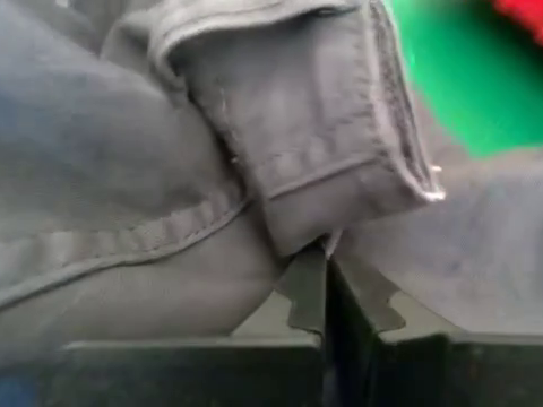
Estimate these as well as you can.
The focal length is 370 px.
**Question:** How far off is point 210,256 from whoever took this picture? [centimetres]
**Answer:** Somewhere near 11.2 centimetres.

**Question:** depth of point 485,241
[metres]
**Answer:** Estimated at 0.152 metres.

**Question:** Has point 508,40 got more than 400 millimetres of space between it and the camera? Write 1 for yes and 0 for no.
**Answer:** 0

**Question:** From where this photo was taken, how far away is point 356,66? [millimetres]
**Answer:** Depth: 92 millimetres.

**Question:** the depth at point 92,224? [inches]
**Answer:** 4.4 inches.

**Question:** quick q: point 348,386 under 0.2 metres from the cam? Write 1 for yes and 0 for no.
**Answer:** 1

